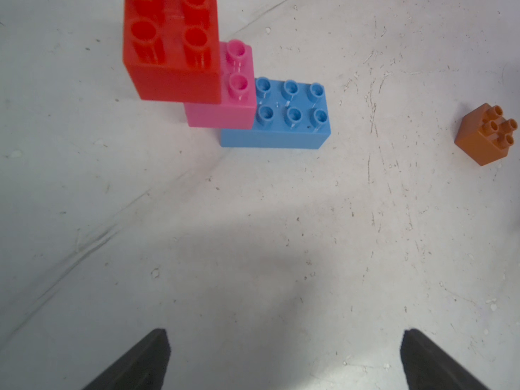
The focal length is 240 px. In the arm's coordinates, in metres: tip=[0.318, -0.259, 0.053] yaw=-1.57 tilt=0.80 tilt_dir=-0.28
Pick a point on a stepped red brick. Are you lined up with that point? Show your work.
Stepped red brick: at (171, 55)
Spot straight below the gripper: (270, 328)
Offset right in the picture ≈ -0.051 m
Offset up in the picture ≈ 0.093 m
Picture right, in the arm's axes = (cos(yaw), sin(yaw)) = (cos(-1.57), sin(-1.57)) = (0.001, -1.000)
Picture up, in the arm's axes = (-sin(yaw), cos(yaw)) = (1.000, 0.001)
Move = offset right * picture right + offset up * picture up = -0.051 * (0.001, -1.000) + 0.093 * (1.000, 0.001) = (0.093, 0.051) m
Goal = tip + move = (0.318, -0.259) + (0.093, 0.051) = (0.411, -0.208) m
Length of the move = sqrt(0.093^2 + 0.051^2) = 0.106 m
Lined up (within 0.02 m)? 0.106 >= 0.02, so no
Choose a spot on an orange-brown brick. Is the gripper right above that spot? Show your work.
Orange-brown brick: at (483, 135)
Spot straight below the gripper: (270, 328)
Offset right in the picture ≈ 0.159 m
Offset up in the picture ≈ 0.123 m
Picture right, in the arm's axes = (cos(yaw), sin(yaw)) = (cos(-1.57), sin(-1.57)) = (0.001, -1.000)
Picture up, in the arm's axes = (-sin(yaw), cos(yaw)) = (1.000, 0.001)
Move = offset right * picture right + offset up * picture up = 0.159 * (0.001, -1.000) + 0.123 * (1.000, 0.001) = (0.123, -0.159) m
Goal = tip + move = (0.318, -0.259) + (0.123, -0.159) = (0.441, -0.418) m
Length of the move = sqrt(0.123^2 + (-0.159)^2) = 0.201 m
Lined up (within 0.02 m)? 0.201 >= 0.02, so no
